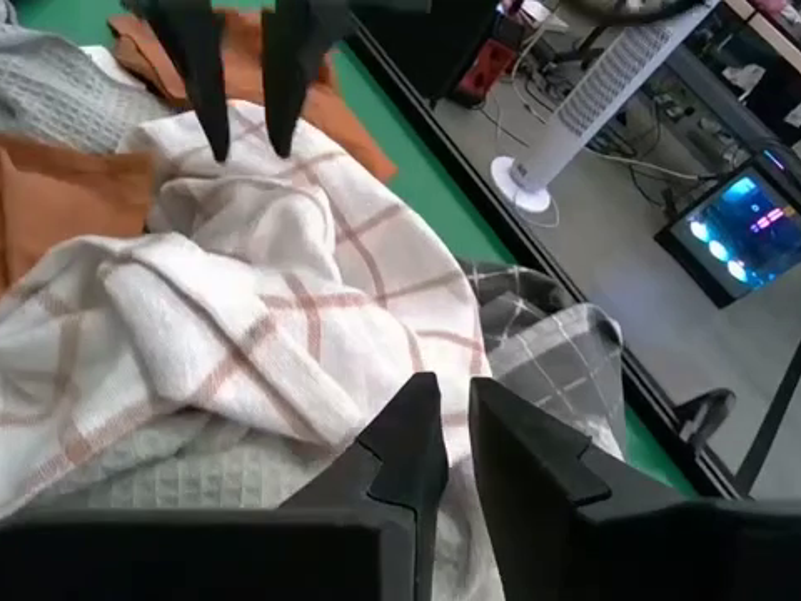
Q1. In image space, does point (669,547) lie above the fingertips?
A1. no

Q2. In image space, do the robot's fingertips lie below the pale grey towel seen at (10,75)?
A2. yes

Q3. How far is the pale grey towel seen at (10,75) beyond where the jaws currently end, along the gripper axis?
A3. 26.1 cm

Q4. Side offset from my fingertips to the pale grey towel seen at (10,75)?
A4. 25.7 cm to the left

